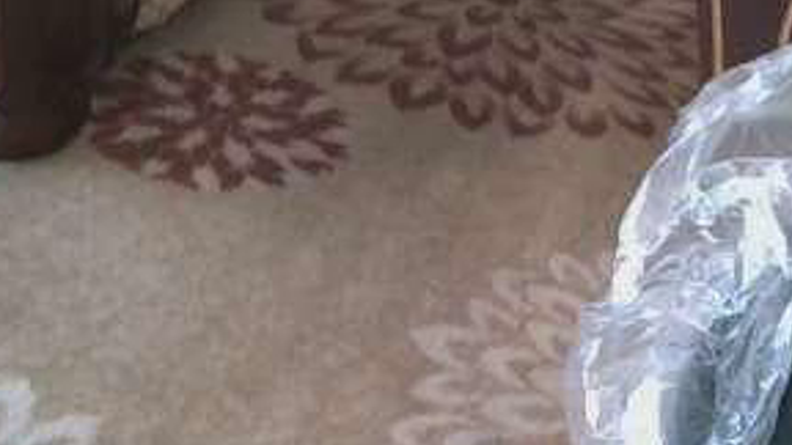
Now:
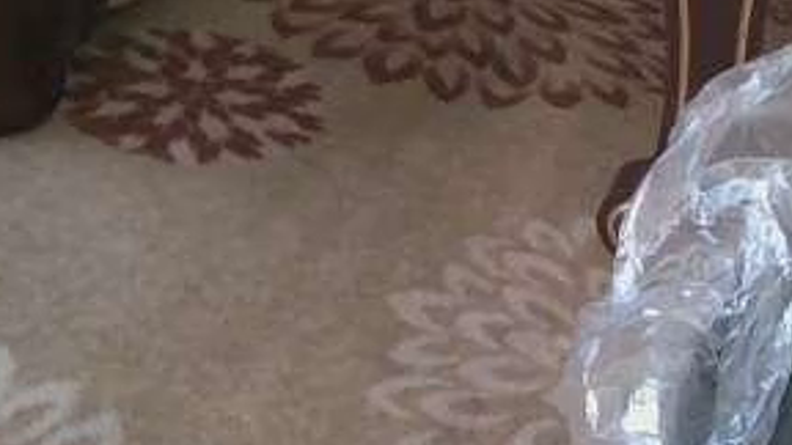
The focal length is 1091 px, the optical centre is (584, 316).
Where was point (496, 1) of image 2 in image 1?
[522, 27]
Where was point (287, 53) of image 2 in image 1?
[311, 78]
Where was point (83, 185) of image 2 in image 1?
[106, 211]
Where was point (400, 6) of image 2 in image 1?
[426, 31]
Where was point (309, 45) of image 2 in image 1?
[333, 70]
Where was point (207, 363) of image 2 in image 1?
[228, 398]
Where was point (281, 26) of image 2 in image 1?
[307, 50]
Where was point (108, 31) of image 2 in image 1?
[133, 54]
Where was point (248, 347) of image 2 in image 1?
[270, 382]
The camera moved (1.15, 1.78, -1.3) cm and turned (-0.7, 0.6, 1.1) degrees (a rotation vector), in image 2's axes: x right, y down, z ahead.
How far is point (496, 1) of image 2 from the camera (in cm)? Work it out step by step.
Match in image 1: (522, 27)
Lens distortion: small
Corrected for the turn = (522, 27) rotated by (0.7, -0.6, -1.1) degrees = (505, 14)
Shift in y = 14 - 1 = 13 px
Pixels from centre = 14 - 316 = -302 px
Depth = (focal length * move down - pixels from centre * move ahead) / shift = (1091 * 1.78 - (-302) * (-1.3)) / 13 = (1941.98 - 392.6) / 13 = 1549.38 / 13 = 119.2 cm
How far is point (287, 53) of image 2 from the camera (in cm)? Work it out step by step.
Match in image 1: (311, 78)
Lens distortion: small
Corrected for the turn = (311, 78) rotated by (0.7, -0.6, -1.1) degrees = (293, 69)
Shift in y = 69 - 53 = 16 px
Pixels from centre = 69 - 316 = -247 px
Depth = (focal length * move down - pixels from centre * move ahead) / shift = (1091 * 1.78 - (-247) * (-1.3)) / 16 = (1941.98 - 321.1) / 16 = 1620.88 / 16 = 101.3 cm
